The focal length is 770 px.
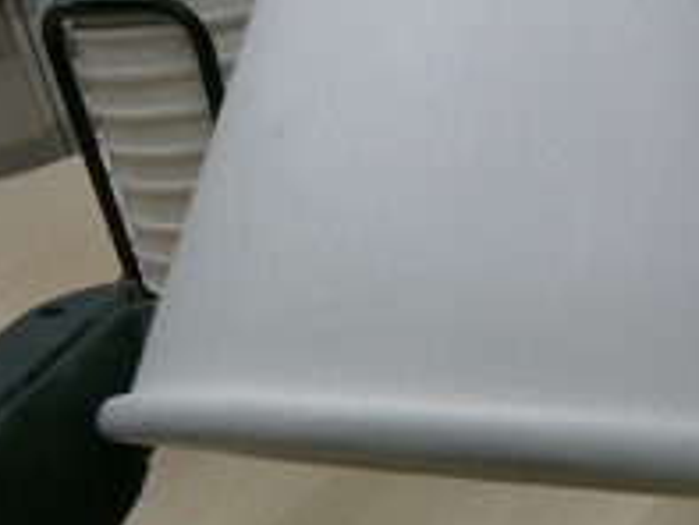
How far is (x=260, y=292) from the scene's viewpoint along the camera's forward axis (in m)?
0.066

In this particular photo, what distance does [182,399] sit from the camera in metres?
0.065

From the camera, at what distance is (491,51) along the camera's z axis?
63 millimetres

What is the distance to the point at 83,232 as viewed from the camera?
442 millimetres

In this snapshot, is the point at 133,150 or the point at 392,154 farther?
the point at 133,150

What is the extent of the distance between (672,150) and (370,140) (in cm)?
2.4

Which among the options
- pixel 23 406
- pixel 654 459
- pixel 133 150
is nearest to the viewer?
pixel 654 459

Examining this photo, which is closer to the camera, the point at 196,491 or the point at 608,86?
the point at 608,86

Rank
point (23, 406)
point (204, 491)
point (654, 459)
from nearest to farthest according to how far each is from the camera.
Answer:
point (654, 459) < point (23, 406) < point (204, 491)

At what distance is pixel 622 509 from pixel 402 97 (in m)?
0.168

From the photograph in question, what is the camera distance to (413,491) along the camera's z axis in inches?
8.58

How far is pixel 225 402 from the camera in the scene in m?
0.062

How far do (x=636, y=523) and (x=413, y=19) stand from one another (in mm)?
168

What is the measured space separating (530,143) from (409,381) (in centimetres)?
2.1

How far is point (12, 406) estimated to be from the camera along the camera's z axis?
0.071m

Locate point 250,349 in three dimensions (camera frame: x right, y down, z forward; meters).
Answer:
(-0.008, 0.007, 0.064)

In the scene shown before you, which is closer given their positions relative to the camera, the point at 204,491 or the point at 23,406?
the point at 23,406

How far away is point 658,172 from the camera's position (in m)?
0.058

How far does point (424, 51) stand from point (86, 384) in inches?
1.82

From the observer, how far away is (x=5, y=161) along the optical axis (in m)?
1.722

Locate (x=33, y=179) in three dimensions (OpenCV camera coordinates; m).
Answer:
(-0.212, -0.057, 0.552)

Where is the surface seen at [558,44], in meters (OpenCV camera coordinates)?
(0.017, -0.018, 0.062)
